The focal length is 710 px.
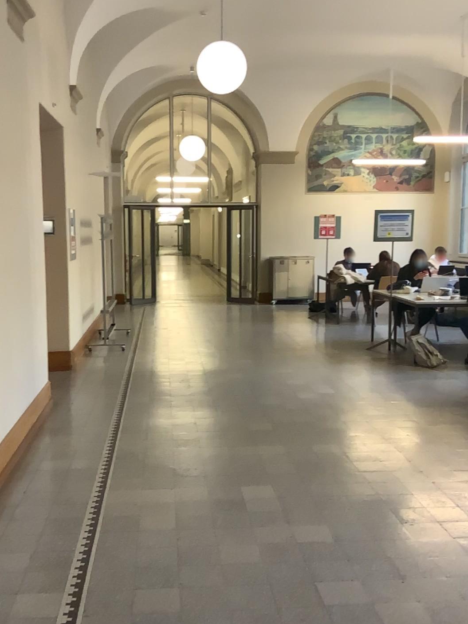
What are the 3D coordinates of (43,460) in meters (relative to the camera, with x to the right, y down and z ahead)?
(-1.28, 0.99, 4.70)

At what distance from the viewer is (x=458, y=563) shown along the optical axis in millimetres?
3325

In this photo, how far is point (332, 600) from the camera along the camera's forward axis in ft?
9.77

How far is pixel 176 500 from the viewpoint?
4.05m

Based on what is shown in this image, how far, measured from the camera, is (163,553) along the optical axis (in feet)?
11.1

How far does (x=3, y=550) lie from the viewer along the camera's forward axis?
338 centimetres

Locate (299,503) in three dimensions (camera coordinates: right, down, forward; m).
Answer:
(0.37, 1.09, 4.02)

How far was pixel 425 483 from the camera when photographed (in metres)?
4.30

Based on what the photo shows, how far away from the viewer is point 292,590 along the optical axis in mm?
3056

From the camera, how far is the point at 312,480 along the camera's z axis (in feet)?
14.4

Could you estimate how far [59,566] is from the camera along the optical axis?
324cm
